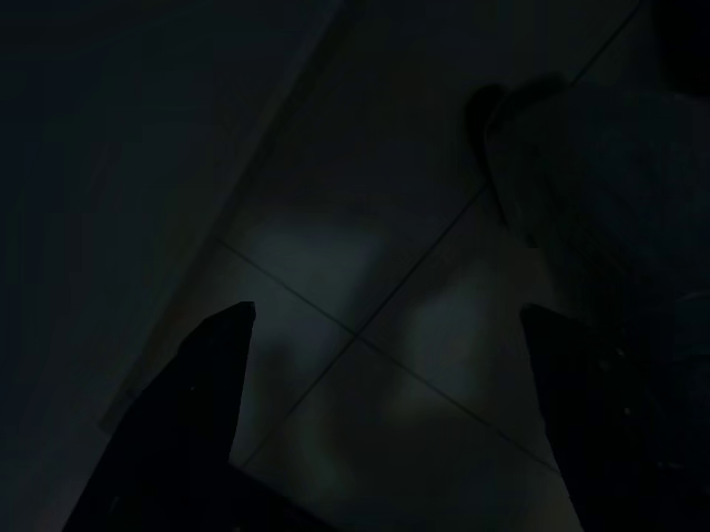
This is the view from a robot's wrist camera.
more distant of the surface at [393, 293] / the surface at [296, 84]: the surface at [393, 293]
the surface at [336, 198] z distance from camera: 59.0 cm
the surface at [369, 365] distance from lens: 67.9 cm
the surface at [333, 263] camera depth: 62.5 cm
